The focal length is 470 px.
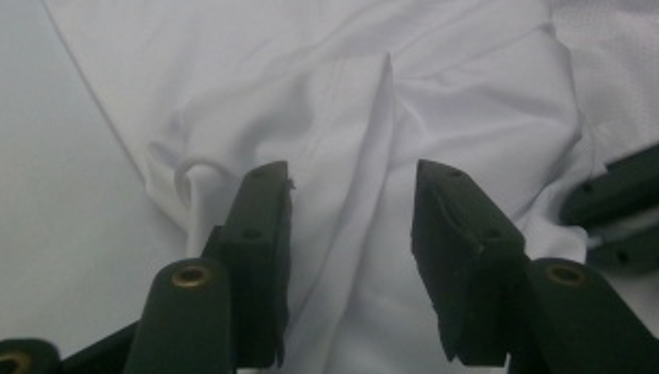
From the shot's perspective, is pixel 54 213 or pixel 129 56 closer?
pixel 54 213

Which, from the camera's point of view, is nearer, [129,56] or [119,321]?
[119,321]

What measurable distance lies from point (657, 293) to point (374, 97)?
0.356 feet

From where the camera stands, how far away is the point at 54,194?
0.498 ft

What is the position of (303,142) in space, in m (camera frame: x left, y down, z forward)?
(0.008, -0.013, 0.134)

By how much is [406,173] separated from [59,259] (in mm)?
110

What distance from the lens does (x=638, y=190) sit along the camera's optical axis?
0.143 m

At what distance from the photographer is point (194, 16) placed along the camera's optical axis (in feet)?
0.667

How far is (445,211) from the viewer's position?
0.280 feet

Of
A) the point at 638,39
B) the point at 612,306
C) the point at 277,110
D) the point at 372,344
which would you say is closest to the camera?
the point at 612,306

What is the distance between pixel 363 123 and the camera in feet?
0.428

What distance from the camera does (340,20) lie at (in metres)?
0.208

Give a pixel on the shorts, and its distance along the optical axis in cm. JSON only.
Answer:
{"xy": [389, 108], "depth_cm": 14.1}

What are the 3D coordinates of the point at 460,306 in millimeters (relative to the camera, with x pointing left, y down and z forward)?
(-21, 19, 77)

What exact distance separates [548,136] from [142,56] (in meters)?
0.155

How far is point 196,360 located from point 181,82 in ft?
0.486

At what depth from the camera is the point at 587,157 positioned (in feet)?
0.483

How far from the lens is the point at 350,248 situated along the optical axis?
0.115 metres
